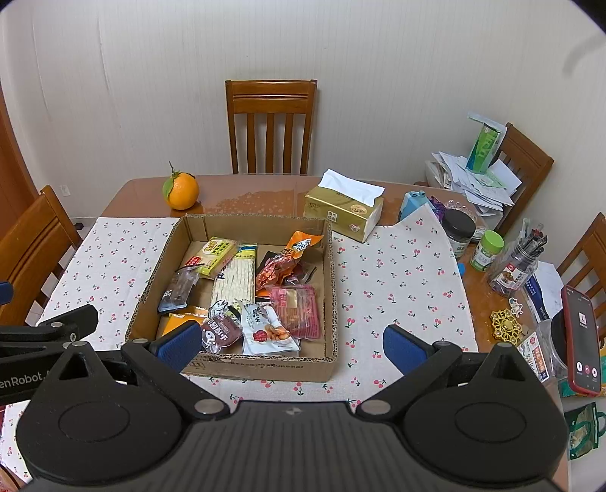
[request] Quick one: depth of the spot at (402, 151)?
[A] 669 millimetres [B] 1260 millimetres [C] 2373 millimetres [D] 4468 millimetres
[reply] [B] 1260 millimetres
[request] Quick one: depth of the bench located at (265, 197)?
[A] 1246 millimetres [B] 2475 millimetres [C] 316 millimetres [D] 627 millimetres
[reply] [D] 627 millimetres
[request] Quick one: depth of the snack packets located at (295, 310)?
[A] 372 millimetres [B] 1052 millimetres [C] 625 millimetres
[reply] [A] 372 millimetres
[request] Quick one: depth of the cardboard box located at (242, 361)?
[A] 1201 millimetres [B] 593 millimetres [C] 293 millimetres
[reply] [C] 293 millimetres
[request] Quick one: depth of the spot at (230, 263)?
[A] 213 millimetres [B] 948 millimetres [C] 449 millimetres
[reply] [C] 449 millimetres
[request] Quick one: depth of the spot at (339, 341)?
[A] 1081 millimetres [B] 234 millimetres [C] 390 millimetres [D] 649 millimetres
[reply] [C] 390 millimetres
